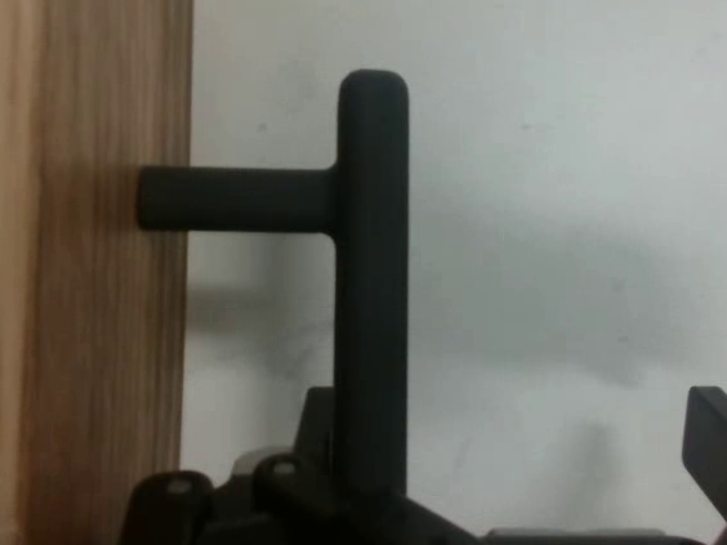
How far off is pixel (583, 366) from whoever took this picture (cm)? 23.2
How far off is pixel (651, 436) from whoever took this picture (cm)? 23.1
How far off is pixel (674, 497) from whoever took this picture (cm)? 23.0
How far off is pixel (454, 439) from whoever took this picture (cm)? 23.0
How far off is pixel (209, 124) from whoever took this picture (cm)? 23.4
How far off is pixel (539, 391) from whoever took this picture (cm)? 23.1
